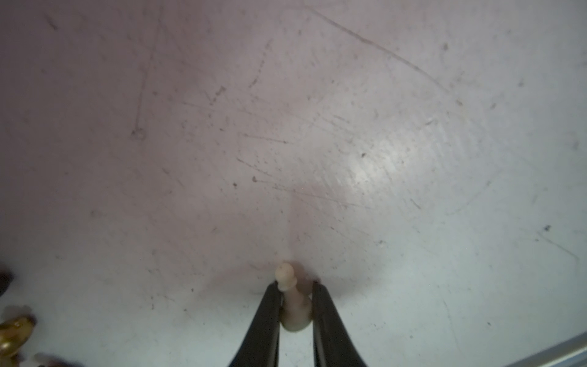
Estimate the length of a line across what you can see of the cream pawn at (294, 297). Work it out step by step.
True size ≈ 2.9 cm
Opposite edges: (290, 264), (298, 330)
Size in the image = √((298 - 290)² + (330 - 264)²) = 66 px
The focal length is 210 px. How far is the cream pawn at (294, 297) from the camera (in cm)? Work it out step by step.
Depth = focal length × true size / size in the image = 210 × 2.9 / 66 = 9.2 cm
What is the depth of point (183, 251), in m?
0.088
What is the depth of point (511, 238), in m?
0.089
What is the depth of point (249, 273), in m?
0.092
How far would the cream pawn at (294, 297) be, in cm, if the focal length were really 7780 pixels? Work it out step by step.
Depth = focal length × true size / size in the image = 7780 × 2.9 / 66 = 341.8 cm
